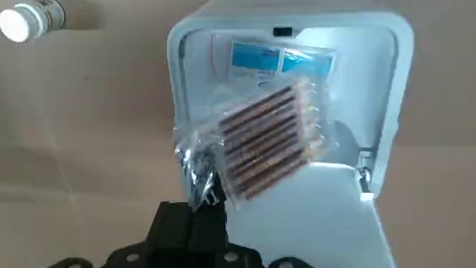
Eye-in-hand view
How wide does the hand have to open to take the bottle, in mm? 32
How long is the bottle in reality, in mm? 62
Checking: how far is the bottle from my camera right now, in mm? 299
